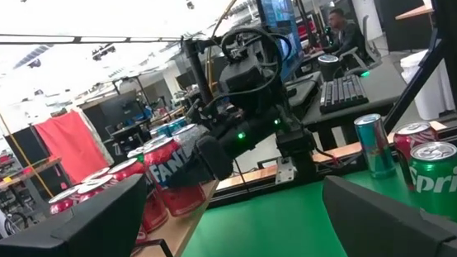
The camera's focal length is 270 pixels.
Q1. Which way could the green soda can located at <442, 194> slide in the image and risk hitting the Coke can located at <64, 200>, right or left?
A1. Left.

Q2. If the green soda can located at <442, 194> tows the Coke can located at <64, 200> behind it, which way is the pair heading in the image, right or left?
A2. Right.

